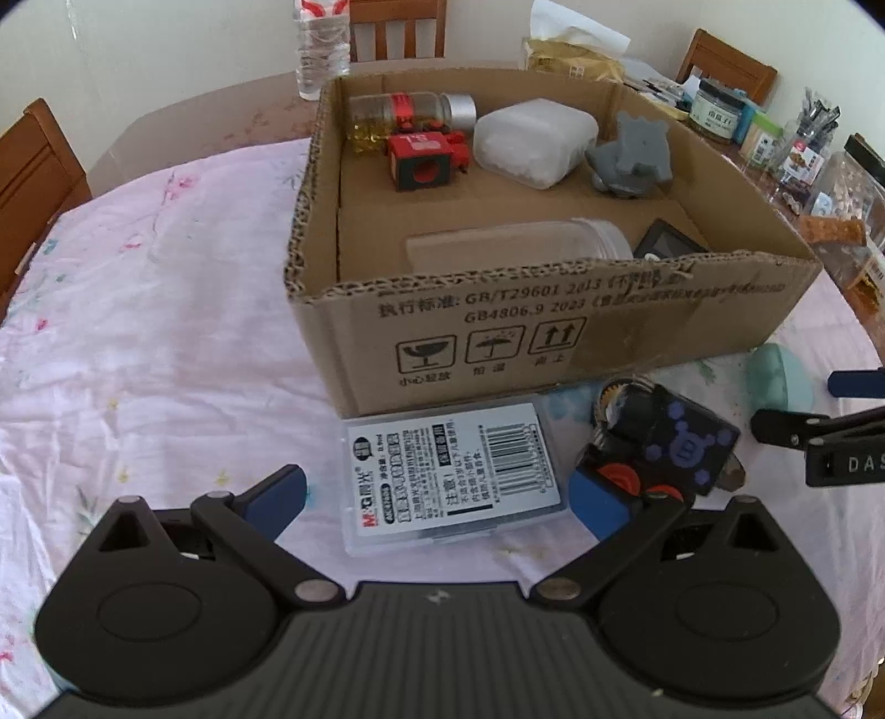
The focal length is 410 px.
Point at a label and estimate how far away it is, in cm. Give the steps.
Pixel: (451, 478)
Opposite edges: (352, 482), (548, 457)
Size in pixels = √((548 - 352)² + (482 - 457)²) = 198 px
Real size ≈ 7.6 cm
Distance = focal length · real size / size in pixels = 410 · 7.6 / 198 = 15.7 cm
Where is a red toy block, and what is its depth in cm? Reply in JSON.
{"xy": [422, 163], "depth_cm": 22.9}
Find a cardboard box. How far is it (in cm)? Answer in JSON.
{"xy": [553, 343], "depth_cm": 14.9}
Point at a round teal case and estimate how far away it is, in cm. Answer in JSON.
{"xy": [777, 379], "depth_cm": 16.5}
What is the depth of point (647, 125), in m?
0.20
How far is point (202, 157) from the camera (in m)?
0.31
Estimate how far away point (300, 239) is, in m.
0.12
